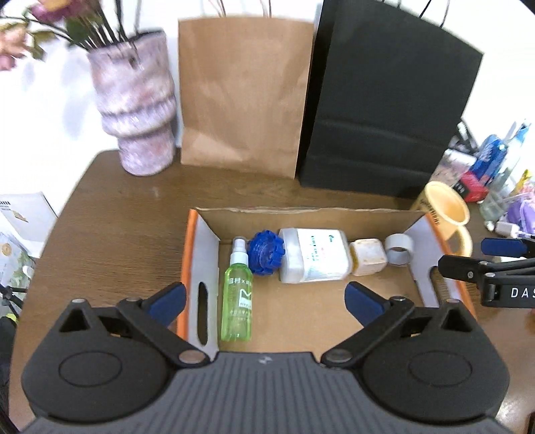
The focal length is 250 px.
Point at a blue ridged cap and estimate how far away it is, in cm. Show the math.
Pixel: (266, 252)
Edge pixels: (263, 230), (268, 275)
Apparent size = √((268 − 263)² + (275 − 230)²) = 45 px
Actual size ≈ 5.7 cm
Depth = focal length × actual size / apparent size = 250 × 5.7 / 45 = 31.7 cm
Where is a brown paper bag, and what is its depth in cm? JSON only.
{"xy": [244, 97], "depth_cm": 34.6}
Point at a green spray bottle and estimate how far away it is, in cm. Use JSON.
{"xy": [236, 294], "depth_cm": 26.0}
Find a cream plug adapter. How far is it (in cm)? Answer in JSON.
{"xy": [368, 257], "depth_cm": 30.5}
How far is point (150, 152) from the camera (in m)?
0.380
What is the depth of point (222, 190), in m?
0.401
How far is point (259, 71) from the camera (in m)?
0.315
